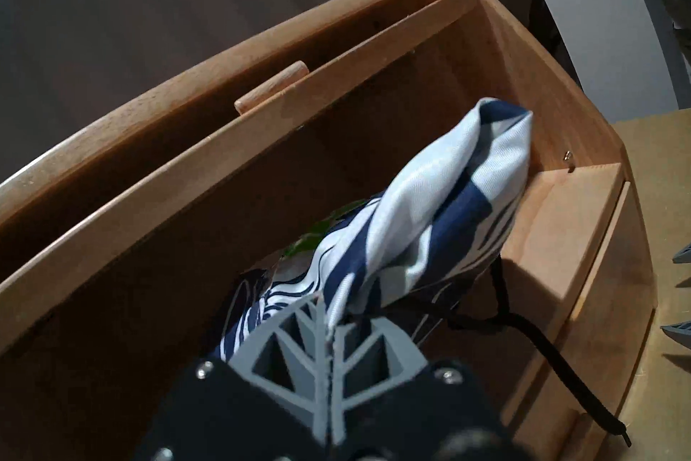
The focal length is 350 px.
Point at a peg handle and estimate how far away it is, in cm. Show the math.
Position in the image: (270, 92)
Edge pixels: (236, 110), (306, 65)
Apparent size = sqrt((306 - 236)^2 + (110 - 65)^2) = 83 px
Actual size: about 4.1 cm
Distance from the camera = focal length * actual size / apparent size = 350 * 4.1 / 83 = 17.3 cm
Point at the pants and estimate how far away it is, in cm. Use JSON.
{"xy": [427, 206], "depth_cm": 11.2}
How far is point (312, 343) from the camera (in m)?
0.09
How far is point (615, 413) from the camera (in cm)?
23.6
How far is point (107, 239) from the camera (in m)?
0.12
